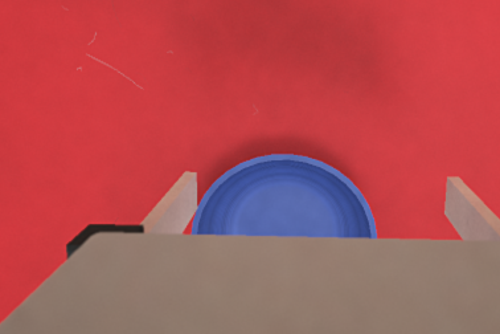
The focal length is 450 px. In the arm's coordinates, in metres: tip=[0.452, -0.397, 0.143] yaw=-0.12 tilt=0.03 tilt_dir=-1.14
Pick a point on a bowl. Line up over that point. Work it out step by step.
Bowl: pixel (285, 202)
Spot straight below the gripper: (316, 137)
Offset right in the image: about -0.016 m
Offset up in the image: about -0.035 m
Image right, in the arm's axes = (cos(yaw), sin(yaw)) = (cos(-0.12), sin(-0.12)) = (0.993, -0.120)
Image up, in the arm's axes = (-sin(yaw), cos(yaw)) = (0.120, 0.993)
Move = offset right * image right + offset up * image up = -0.016 * (0.993, -0.120) + (-0.035) * (0.120, 0.993) = (-0.020, -0.033) m
Target = tip + move = (0.452, -0.397) + (-0.020, -0.033) = (0.432, -0.430) m
Length of the move = sqrt((-0.020)^2 + (-0.033)^2) = 0.039 m
Already lined up (within 0.02 m)? 0.039 >= 0.02, so no
